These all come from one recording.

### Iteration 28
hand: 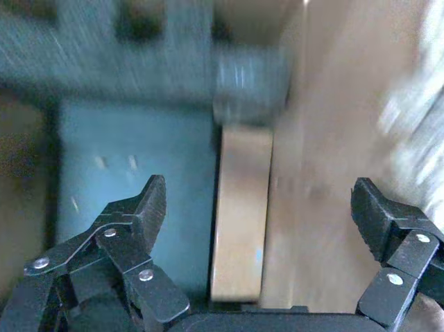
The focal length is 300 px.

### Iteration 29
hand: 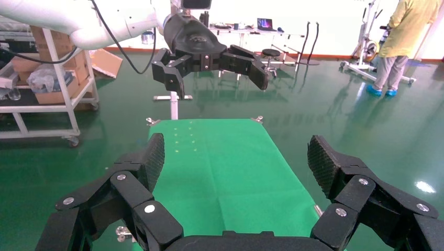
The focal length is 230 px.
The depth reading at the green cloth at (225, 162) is ninety centimetres.
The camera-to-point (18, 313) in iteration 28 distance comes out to eight centimetres.
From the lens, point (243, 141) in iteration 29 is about one hundred three centimetres away.
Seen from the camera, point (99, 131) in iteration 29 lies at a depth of one hundred ninety-six centimetres.
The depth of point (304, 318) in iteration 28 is seven centimetres.
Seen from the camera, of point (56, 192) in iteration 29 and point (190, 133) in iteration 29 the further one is point (56, 192) in iteration 29.
